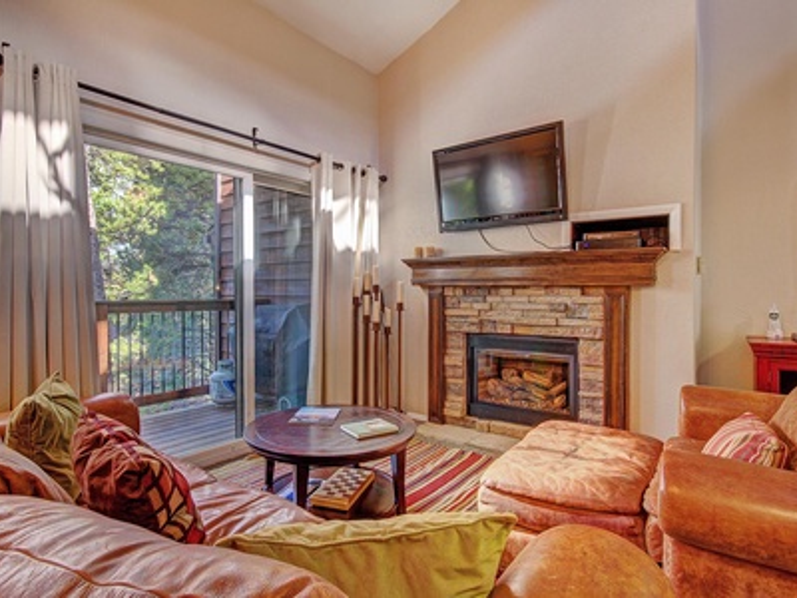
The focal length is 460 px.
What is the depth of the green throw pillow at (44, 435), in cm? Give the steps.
Opposite edges: (57, 371), (57, 483)
Actual size ~ 30.6 cm
Size in the image = 483 - 371 = 112 px
Depth = focal length * actual size / size in the image = 460 * 30.6 / 112 = 125.7 cm
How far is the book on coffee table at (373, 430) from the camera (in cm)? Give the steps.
Opposite edges: (345, 433), (395, 424)
Actual size ~ 22.4 cm
Size in the image = sqrt((395 - 345)**2 + (433 - 424)**2) = 51 px
Depth = focal length * actual size / size in the image = 460 * 22.4 / 51 = 202.0 cm
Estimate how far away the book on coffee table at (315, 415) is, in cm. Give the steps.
Opposite edges: (293, 414), (338, 415)
Actual size ~ 22.5 cm
Size in the image = sqrt((338 - 293)**2 + (415 - 414)**2) = 45 px
Depth = focal length * actual size / size in the image = 460 * 22.5 / 45 = 230.0 cm
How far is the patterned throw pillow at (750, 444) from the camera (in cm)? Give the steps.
Opposite edges: (703, 446), (787, 462)
Actual size ~ 25.2 cm
Size in the image = sqrt((787 - 703)**2 + (462 - 446)**2) = 86 px
Depth = focal length * actual size / size in the image = 460 * 25.2 / 86 = 134.8 cm
